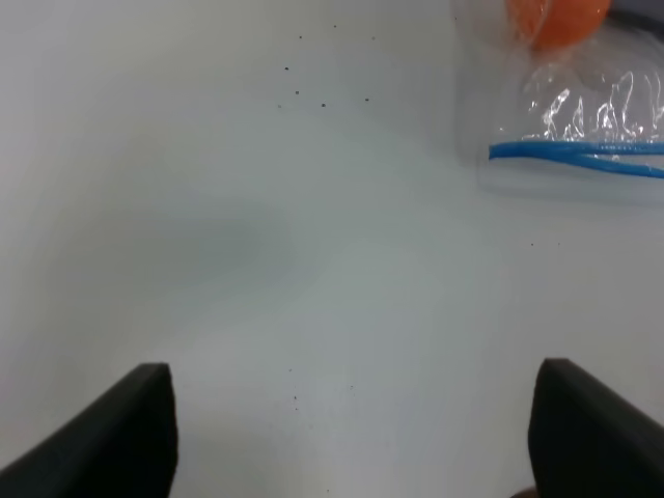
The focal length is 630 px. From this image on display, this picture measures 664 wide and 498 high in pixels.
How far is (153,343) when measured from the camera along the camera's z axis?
39.0cm

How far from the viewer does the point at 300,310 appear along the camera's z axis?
402mm

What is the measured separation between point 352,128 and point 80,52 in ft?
0.770

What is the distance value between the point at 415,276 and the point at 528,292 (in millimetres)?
72

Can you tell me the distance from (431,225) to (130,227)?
0.686ft

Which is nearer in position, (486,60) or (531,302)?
(531,302)

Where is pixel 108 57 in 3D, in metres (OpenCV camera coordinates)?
(-0.182, -0.154, 0.521)

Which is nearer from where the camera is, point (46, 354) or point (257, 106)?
point (46, 354)

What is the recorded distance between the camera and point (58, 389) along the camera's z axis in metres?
0.372

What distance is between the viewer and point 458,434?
0.359 m

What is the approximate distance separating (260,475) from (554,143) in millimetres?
319

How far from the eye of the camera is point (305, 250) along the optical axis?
0.428 metres

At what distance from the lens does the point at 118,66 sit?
0.516m

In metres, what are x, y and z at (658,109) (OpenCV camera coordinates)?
(0.258, -0.107, 0.502)

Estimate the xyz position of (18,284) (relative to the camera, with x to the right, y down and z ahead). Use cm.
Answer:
(-20.4, 2.6, 41.5)

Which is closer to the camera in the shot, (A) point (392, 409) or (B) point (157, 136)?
(A) point (392, 409)

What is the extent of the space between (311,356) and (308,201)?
12.0 cm

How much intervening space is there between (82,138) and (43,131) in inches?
1.24

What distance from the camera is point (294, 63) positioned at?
521mm

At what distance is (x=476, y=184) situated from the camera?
0.462 m

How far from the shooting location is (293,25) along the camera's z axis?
0.542m
